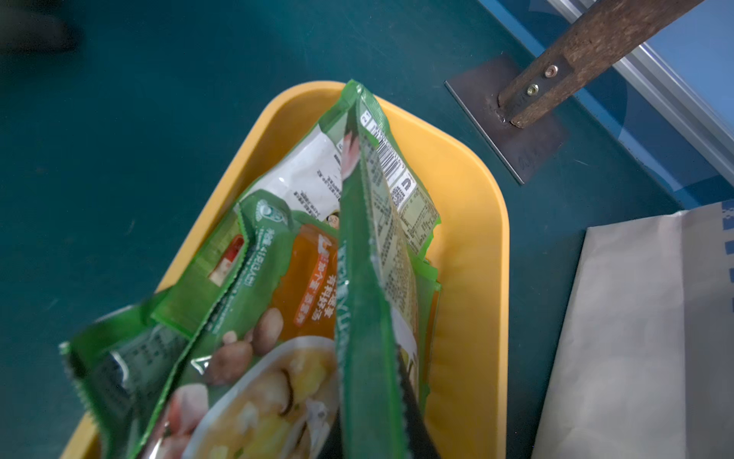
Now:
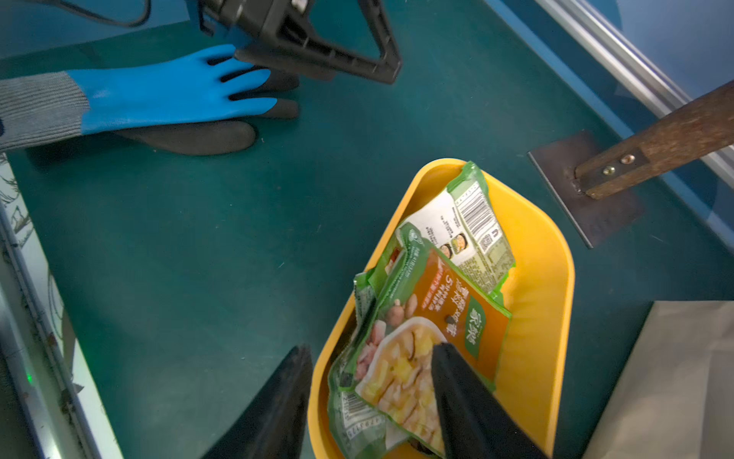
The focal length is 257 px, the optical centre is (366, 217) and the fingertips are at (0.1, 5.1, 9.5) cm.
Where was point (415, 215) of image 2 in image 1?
[271, 177]
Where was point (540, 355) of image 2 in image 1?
[479, 334]
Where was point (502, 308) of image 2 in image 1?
[428, 281]
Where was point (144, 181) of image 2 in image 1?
out of view
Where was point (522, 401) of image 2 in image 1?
[462, 405]
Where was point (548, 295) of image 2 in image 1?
[481, 253]
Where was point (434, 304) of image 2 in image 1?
[321, 310]
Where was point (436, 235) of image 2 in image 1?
[314, 201]
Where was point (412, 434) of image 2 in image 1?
out of view
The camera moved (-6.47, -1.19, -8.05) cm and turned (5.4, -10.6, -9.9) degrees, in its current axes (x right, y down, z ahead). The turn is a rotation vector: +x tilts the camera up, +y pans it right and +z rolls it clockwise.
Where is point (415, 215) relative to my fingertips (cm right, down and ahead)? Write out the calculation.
In image 1: (271, 177)
Lens distortion: small
Corrected for the turn = (271, 177) rotated by (-5.4, 10.6, 9.9) degrees = (328, 192)
Parallax in x = 328 - 415 = -87 px
Pixels from centre = 328 - 366 = -38 px
Depth = (focal length * move right - pixels from centre * move ahead) / parallax = (257 * (-6.47) - (-38) * (-8.05)) / (-87) = (-1662.79 - 305.9) / (-87) = -1968.69 / (-87) = 22.6 cm
Right of the camera = (x - centre x) * depth / focal length = (415 - 366) * 22.6 / 257 = 4.3 cm
Down from the camera = (y - centre y) * depth / focal length = (215 - 217) * 22.6 / 257 = -0.2 cm
Offset = (right, down, depth) - fingertips = (4.3, -0.2, 22.6) - (0.1, 5.1, 9.5) = (4.2, -5.3, 13.1) cm
Between the fingers? no
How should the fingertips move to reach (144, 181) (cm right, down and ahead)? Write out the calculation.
In image 1: out of view, so can't triangulate
Depth ~ 24.1 cm
Right of the camera ~ -20.9 cm
Down from the camera ~ -3.1 cm
Offset = (right, down, depth) - fingertips = (-20.9, -3.1, 24.1) - (0.1, 5.1, 9.5) = (-21.0, -8.2, 14.6) cm
Between the fingers? no
